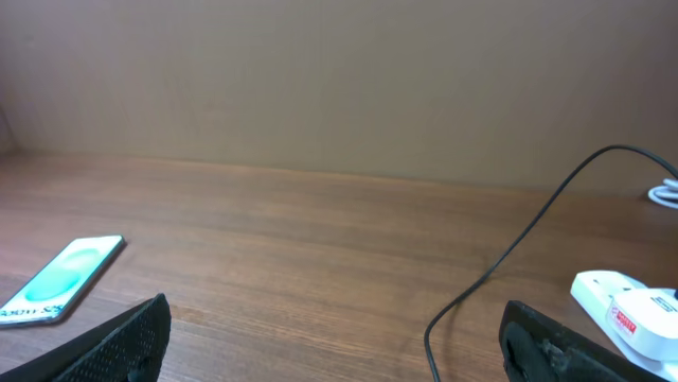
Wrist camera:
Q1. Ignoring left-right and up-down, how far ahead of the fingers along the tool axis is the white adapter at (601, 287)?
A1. 7.3 inches

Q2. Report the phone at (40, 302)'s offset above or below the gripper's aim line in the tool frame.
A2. 7.1 inches down

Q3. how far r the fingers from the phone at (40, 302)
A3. 16.0 inches

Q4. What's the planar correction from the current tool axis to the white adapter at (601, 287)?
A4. 9.8 inches right / 5.7 inches down

